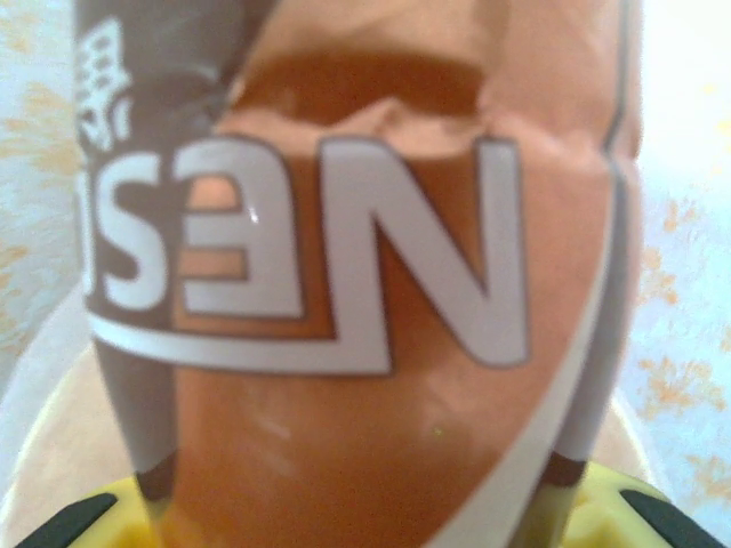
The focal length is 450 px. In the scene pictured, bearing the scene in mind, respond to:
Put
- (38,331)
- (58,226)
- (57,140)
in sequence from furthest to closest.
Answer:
(38,331)
(58,226)
(57,140)

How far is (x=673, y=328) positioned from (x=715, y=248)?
6.7cm

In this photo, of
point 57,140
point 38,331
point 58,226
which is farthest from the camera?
point 38,331

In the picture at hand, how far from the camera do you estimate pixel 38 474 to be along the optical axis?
173 millimetres

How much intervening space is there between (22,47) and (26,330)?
176 mm

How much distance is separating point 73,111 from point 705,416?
18.36 inches

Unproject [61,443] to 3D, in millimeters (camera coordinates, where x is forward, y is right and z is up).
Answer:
(183, -123, -70)

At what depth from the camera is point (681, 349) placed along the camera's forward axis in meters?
0.31

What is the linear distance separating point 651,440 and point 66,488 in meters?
0.41

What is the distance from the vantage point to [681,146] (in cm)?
25.1

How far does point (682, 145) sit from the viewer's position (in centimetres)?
25.1

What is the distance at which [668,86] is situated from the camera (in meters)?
0.24

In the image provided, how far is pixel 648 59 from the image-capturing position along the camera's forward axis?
0.24 metres

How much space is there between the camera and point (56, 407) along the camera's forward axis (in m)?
0.18

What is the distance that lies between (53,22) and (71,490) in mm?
221

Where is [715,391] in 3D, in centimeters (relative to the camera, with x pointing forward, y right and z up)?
(31.3, 25.0, -8.2)

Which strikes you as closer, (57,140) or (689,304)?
(57,140)

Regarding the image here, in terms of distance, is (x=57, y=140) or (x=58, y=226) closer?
(x=57, y=140)

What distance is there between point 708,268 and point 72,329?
43.1 cm

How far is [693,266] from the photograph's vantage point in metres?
0.28

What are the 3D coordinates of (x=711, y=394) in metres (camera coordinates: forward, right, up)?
(0.317, 0.250, -0.085)

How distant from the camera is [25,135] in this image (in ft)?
0.78
